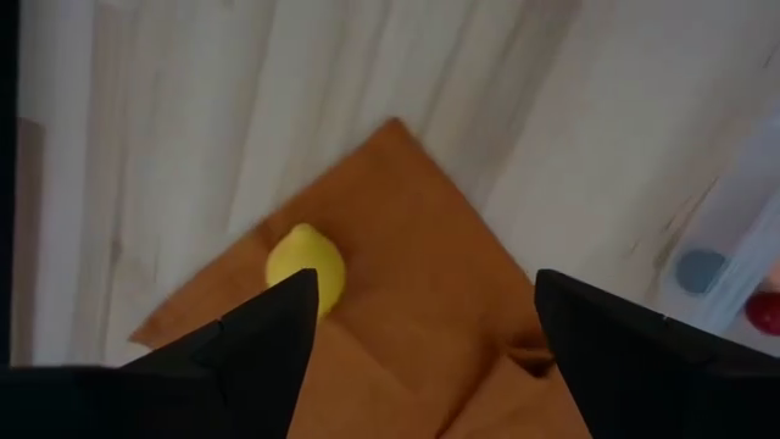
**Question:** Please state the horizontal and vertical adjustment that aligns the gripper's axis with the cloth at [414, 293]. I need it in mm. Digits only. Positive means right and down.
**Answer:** [3, 69]

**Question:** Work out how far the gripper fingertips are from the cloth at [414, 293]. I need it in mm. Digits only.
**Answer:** 138

